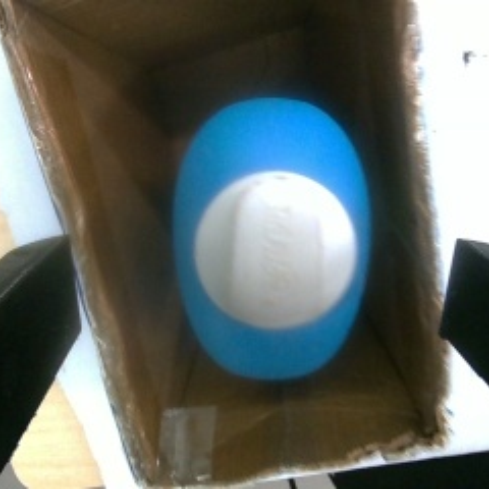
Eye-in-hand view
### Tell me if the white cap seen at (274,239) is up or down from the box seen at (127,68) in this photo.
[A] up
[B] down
[B]

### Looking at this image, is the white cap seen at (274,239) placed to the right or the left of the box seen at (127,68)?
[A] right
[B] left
[A]

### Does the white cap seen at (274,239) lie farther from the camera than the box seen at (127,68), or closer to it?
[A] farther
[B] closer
[B]

